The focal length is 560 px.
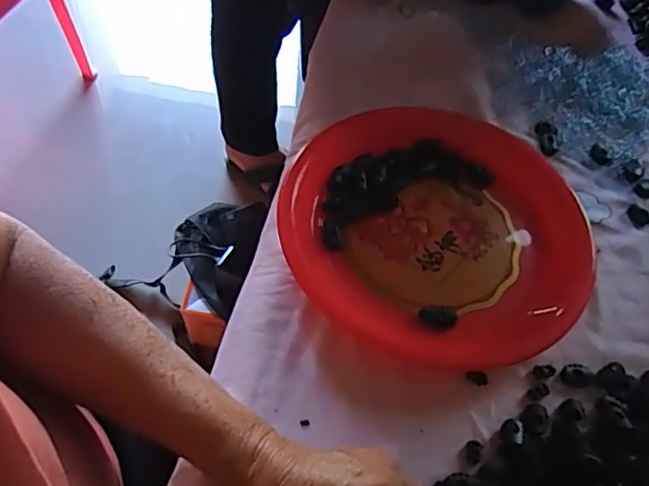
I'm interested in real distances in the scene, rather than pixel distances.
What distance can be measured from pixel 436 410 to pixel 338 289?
0.117 metres

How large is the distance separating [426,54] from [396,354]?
337 mm

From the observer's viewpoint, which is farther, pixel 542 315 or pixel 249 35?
pixel 249 35

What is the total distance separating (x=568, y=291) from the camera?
434mm

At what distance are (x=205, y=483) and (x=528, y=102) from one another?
18.68 inches

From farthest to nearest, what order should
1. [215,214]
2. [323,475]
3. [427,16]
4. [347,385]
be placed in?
[215,214], [427,16], [347,385], [323,475]

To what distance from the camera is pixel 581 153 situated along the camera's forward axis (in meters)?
0.555

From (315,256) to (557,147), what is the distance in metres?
0.272

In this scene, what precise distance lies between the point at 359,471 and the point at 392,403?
9.3 centimetres

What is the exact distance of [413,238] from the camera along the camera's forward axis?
481 millimetres

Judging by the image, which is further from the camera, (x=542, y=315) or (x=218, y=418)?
(x=542, y=315)

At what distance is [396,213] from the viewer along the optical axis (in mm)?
493

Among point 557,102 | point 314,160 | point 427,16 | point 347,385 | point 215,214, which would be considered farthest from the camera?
point 215,214

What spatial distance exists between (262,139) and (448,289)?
0.690 meters

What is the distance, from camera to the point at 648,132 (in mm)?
574

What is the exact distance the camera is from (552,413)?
16.22 inches

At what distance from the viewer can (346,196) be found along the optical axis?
49.7 cm

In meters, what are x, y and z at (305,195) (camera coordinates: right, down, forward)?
(-0.017, -0.042, 0.487)

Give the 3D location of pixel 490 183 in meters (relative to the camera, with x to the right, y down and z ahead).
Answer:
(0.156, -0.056, 0.530)

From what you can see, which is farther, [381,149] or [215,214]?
[215,214]

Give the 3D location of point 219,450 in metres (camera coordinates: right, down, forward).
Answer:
(-0.062, 0.123, 0.332)

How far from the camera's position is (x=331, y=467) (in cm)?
32.9

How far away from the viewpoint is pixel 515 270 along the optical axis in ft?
1.548
